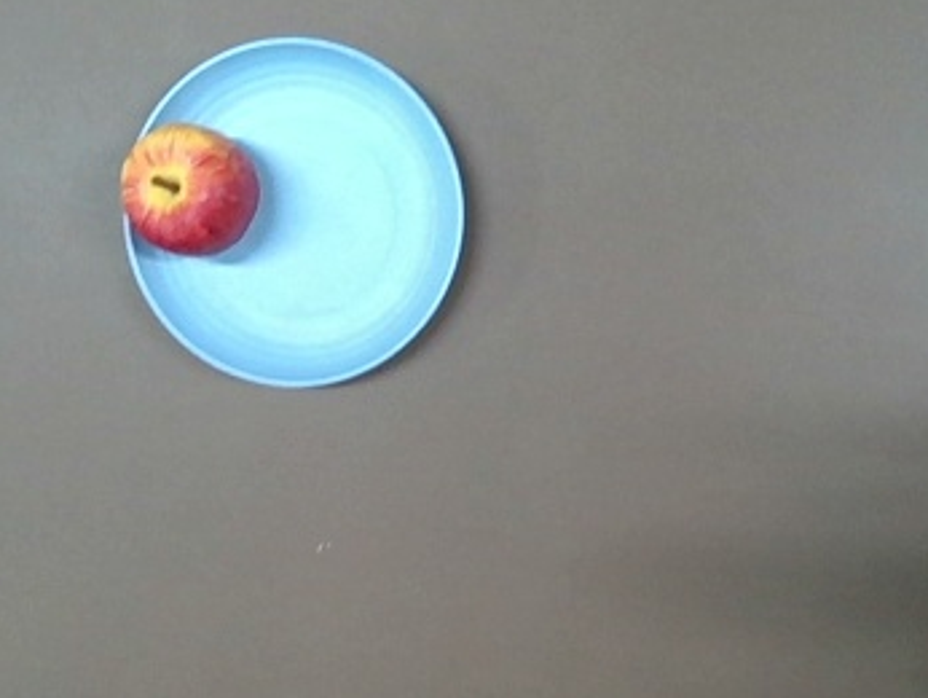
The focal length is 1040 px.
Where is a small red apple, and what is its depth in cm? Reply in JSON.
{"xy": [189, 189], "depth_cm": 56.7}
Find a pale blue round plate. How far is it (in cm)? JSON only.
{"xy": [350, 256], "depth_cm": 62.2}
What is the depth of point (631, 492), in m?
0.641
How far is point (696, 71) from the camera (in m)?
0.608
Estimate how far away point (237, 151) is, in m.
0.582
